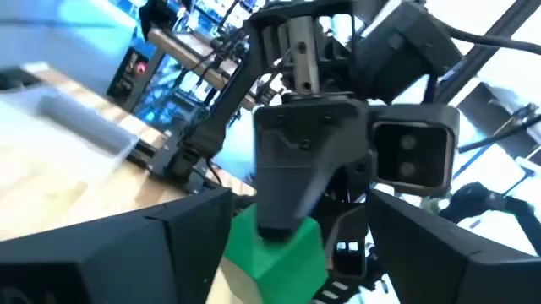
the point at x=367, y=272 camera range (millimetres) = 768
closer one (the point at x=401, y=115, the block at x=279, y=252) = block at x=279, y=252
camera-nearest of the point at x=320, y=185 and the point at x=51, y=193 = point at x=320, y=185
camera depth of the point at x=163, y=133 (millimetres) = 749
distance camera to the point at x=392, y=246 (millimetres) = 86
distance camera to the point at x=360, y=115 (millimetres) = 131
